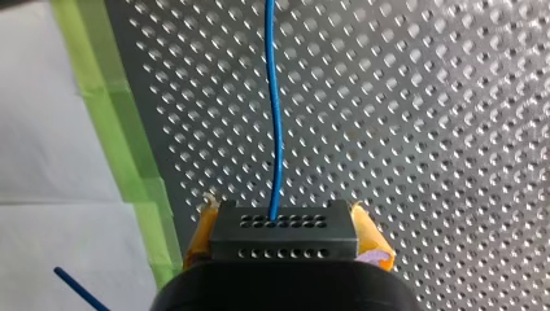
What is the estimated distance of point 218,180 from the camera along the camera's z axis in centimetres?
39.0

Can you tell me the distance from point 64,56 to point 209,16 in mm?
147

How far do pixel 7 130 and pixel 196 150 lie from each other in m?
0.207

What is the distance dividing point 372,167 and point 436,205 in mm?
70

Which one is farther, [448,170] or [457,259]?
[457,259]

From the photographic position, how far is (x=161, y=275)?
0.450 m

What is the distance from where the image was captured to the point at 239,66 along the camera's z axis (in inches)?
13.47

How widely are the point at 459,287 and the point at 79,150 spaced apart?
41.1 cm

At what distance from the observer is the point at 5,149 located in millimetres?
419

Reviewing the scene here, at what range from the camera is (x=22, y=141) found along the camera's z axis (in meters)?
0.411

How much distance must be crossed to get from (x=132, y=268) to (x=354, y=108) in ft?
1.028

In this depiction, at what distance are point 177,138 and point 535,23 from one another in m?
0.315

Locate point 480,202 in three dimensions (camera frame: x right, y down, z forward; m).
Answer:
(0.186, 0.033, 0.358)

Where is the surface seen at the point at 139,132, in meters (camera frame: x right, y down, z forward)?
(-0.134, -0.033, 0.382)

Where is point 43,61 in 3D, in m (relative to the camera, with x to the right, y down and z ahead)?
(-0.220, -0.099, 0.370)

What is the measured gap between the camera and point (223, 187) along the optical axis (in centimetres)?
39.2

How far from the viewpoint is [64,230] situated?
0.452m

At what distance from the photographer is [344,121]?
347mm

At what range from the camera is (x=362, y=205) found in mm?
377

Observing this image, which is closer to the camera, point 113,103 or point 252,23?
point 252,23

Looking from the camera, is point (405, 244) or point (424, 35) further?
point (405, 244)

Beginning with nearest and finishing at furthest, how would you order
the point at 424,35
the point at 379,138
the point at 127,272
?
the point at 424,35
the point at 379,138
the point at 127,272

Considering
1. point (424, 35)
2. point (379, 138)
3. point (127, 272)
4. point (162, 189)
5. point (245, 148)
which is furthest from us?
point (127, 272)
